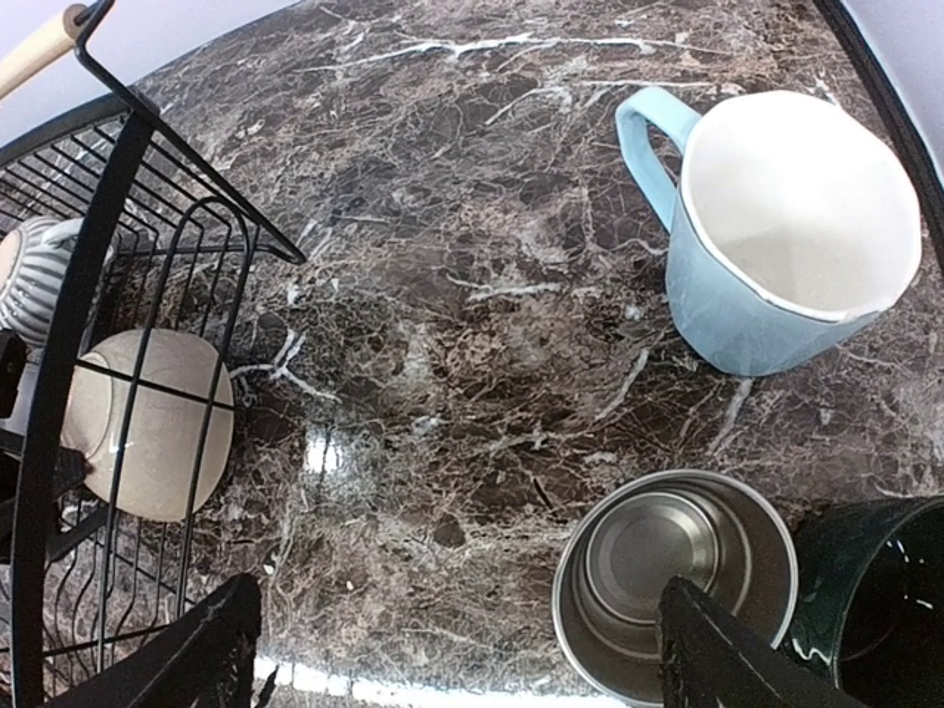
Question: Which vertical edge of the frame is the closest one to the dark-teal mug at x=853, y=633, left or right?
Options: right | left
Answer: right

Question: Were the photo reflected across its horizontal midline, where would the dark-teal mug at x=853, y=633 end up, left or right?
Options: left | right
Answer: right

